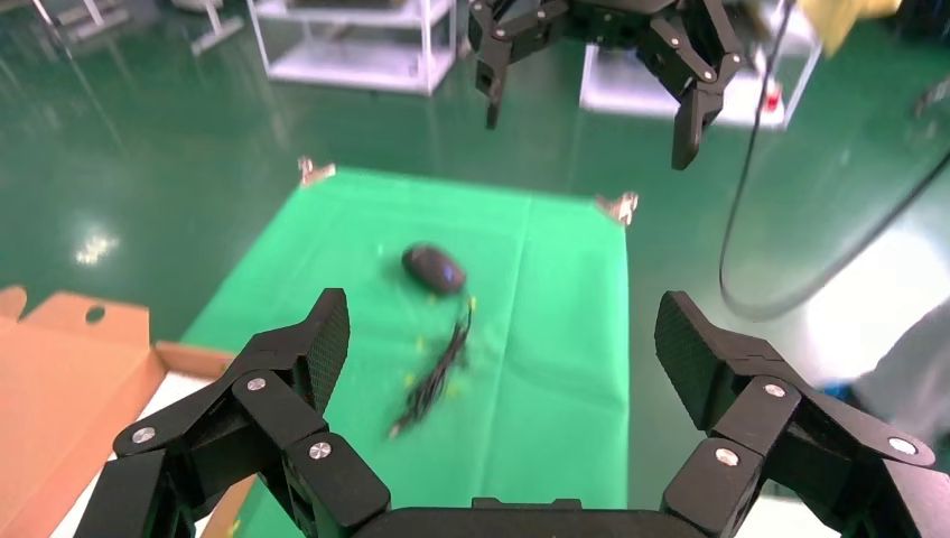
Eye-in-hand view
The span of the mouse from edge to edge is 52 millimetres.
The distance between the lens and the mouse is 645 millimetres.
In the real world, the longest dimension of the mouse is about 90 millimetres.
